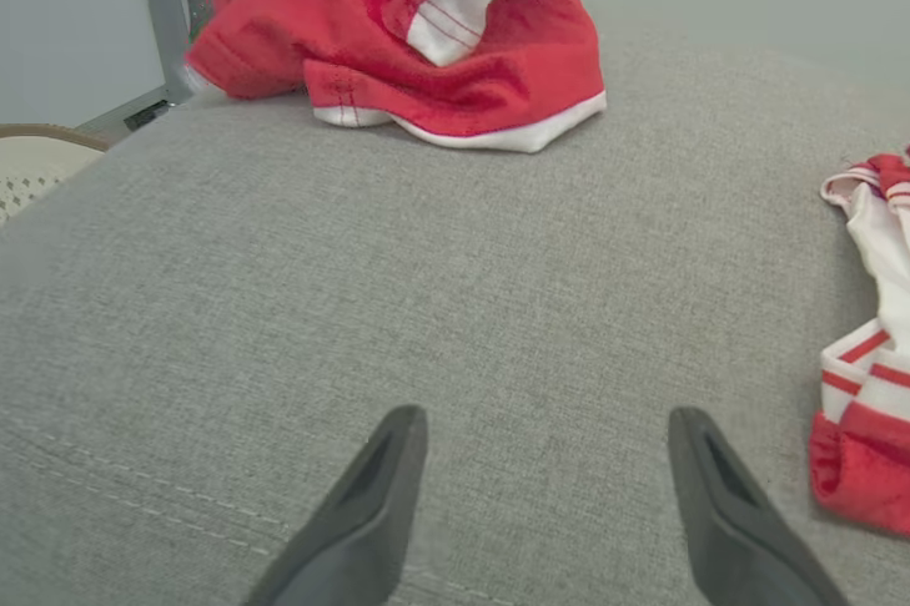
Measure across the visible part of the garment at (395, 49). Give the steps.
Actual span ≈ 16.9 cm
Edge pixels: (198, 36), (597, 63)
Span in pixels = sqrt((597 - 198)^2 + (63 - 36)^2) = 400 px
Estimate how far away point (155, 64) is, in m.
0.74
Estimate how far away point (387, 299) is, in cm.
19.2
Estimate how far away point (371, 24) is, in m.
0.23
